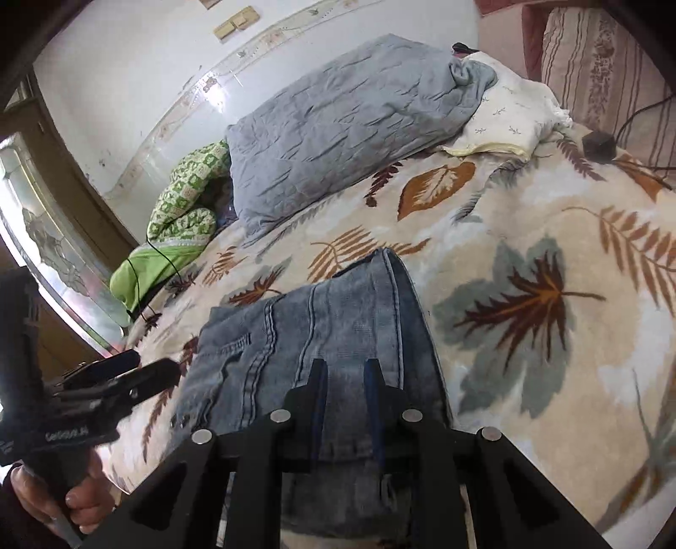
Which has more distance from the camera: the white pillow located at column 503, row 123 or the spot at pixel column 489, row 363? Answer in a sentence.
Of the spot at pixel column 489, row 363 and the white pillow located at column 503, row 123, the more remote from the camera is the white pillow located at column 503, row 123.
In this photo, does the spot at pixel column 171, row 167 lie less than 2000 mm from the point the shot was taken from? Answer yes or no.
yes
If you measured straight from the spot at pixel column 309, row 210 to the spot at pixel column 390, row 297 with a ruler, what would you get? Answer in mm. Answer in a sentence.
The distance from the spot at pixel column 309, row 210 to the spot at pixel column 390, row 297 is 399 mm.
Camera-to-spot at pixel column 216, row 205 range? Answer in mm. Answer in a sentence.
Looking through the camera, the spot at pixel column 216, row 205 is about 759 mm away.
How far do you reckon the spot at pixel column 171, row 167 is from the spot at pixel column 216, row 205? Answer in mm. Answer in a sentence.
A string stretched from the spot at pixel column 171, row 167 to the spot at pixel column 216, row 205 would measure 450 mm.
